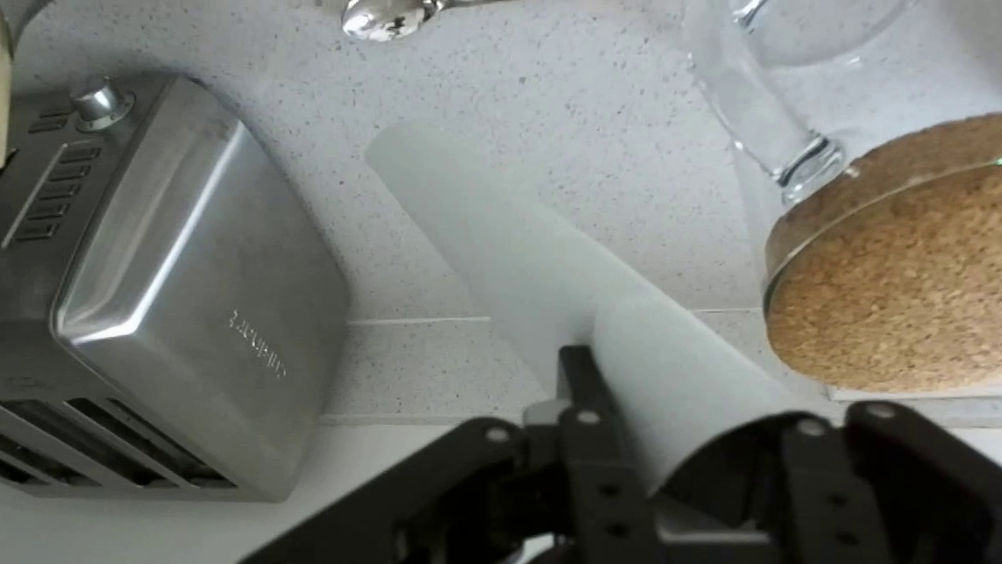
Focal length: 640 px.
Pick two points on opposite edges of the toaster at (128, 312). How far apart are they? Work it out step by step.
True span ~ 30.1 cm
Endpoints: (128, 79), (128, 496)
Apparent span = 496 - 79 = 417 px
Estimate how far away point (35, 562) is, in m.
0.567
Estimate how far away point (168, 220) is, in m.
0.363
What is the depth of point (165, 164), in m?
0.369
